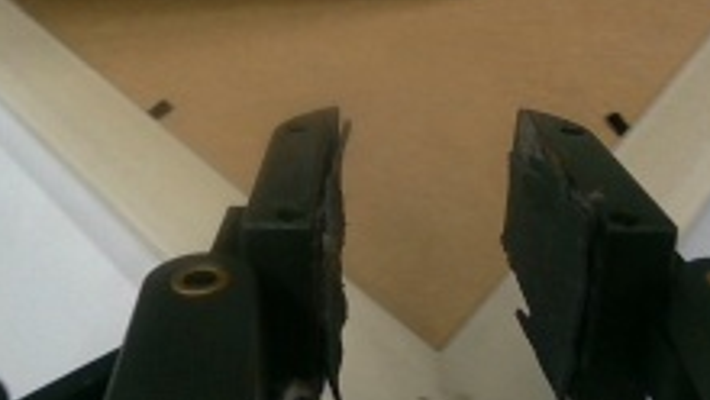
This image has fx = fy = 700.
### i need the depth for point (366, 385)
roughly 14.2 cm

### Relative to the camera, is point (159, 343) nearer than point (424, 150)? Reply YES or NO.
YES

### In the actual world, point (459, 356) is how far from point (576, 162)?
roughly 6.8 cm

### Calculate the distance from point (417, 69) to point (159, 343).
roughly 13.7 cm

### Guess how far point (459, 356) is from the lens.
roughly 14.4 cm

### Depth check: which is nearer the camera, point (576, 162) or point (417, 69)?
point (576, 162)

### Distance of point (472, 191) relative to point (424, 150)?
roughly 1.7 cm

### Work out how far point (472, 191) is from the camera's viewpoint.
roughly 16.6 cm

